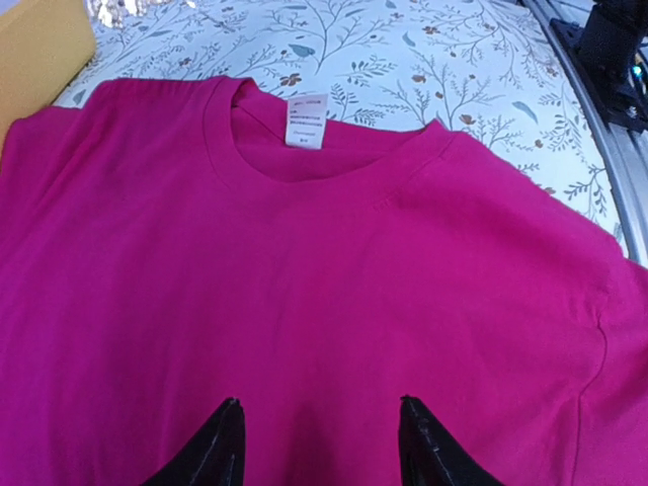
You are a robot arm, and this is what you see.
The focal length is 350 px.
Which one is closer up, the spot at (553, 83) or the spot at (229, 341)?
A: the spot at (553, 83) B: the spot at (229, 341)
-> B
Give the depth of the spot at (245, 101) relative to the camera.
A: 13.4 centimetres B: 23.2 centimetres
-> B
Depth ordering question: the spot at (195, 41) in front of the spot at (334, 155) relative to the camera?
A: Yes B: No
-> B
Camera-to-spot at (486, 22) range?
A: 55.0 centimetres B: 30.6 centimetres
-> B
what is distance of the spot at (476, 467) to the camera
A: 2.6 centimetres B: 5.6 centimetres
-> B
